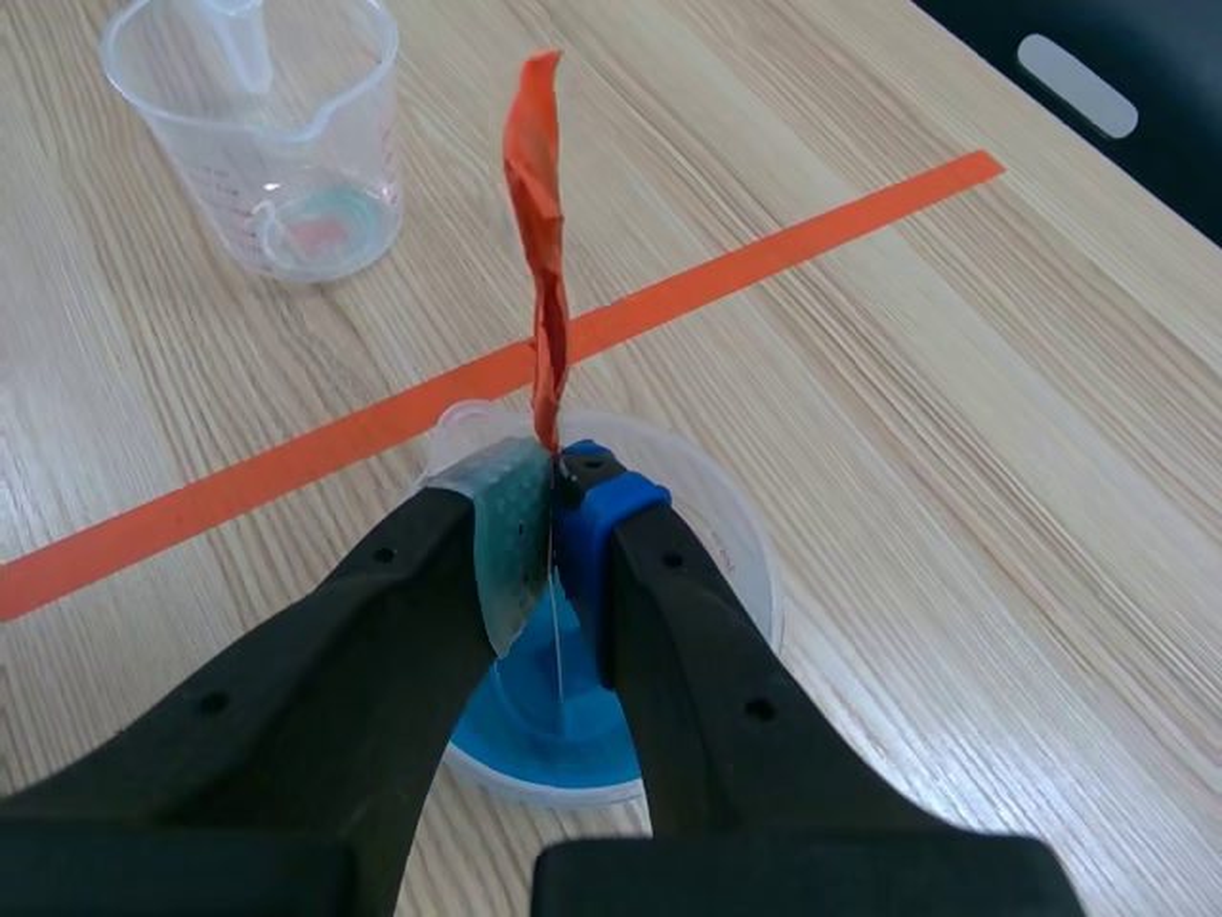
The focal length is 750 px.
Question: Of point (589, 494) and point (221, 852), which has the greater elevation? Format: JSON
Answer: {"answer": "point (221, 852)"}

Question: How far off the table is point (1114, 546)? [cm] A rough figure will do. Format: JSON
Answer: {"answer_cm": 0}

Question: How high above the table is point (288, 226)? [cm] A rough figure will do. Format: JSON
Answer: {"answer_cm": 4}

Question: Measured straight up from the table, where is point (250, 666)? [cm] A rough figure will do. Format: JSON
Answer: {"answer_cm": 18}

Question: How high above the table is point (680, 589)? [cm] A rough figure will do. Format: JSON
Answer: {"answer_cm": 17}

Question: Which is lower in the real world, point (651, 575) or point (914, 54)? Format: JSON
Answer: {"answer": "point (914, 54)"}

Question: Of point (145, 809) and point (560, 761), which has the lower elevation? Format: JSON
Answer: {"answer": "point (560, 761)"}

